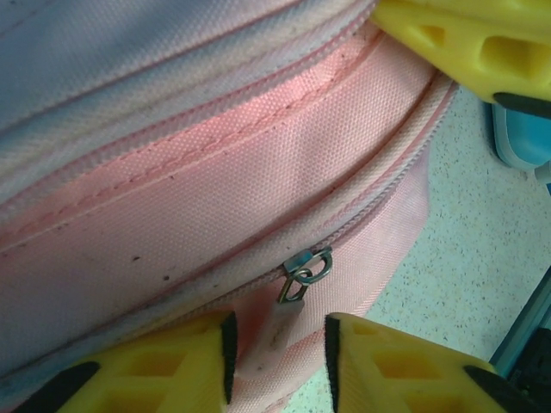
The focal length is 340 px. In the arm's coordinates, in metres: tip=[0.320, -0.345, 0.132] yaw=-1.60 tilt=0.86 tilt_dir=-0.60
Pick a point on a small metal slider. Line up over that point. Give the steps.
Small metal slider: at (306, 265)
Where the gripper would land: (280, 329)
Gap right in the picture: about -0.003 m
Gap up in the picture: about 0.017 m
Picture right, in the arm's axes = (cos(yaw), sin(yaw)) = (cos(-1.60), sin(-1.60)) = (-0.029, -1.000)
Picture up, in the arm's axes = (-sin(yaw), cos(yaw)) = (1.000, -0.029)
Move = gap right * picture right + gap up * picture up = -0.003 * (-0.029, -1.000) + 0.017 * (1.000, -0.029) = (0.017, 0.003) m
New position = tip + move = (0.320, -0.345) + (0.017, 0.003) = (0.337, -0.342) m
Distance to move = sqrt(0.017^2 + 0.003^2) = 0.017 m
Lined up before the move (within 0.02 m)? 0.017 < 0.02, so yes
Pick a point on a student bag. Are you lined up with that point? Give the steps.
Student bag: at (215, 198)
Where the gripper would land: (280, 329)
Gap right in the picture: about -0.029 m
Gap up in the picture: about 0.029 m
Picture right, in the arm's axes = (cos(yaw), sin(yaw)) = (cos(-1.60), sin(-1.60)) = (-0.029, -1.000)
Picture up, in the arm's axes = (-sin(yaw), cos(yaw)) = (1.000, -0.029)
Move = gap right * picture right + gap up * picture up = -0.029 * (-0.029, -1.000) + 0.029 * (1.000, -0.029) = (0.030, 0.028) m
New position = tip + move = (0.320, -0.345) + (0.030, 0.028) = (0.350, -0.317) m
Distance to move = sqrt(0.030^2 + 0.028^2) = 0.041 m
Lined up (within 0.02 m)? 0.041 >= 0.02, so no
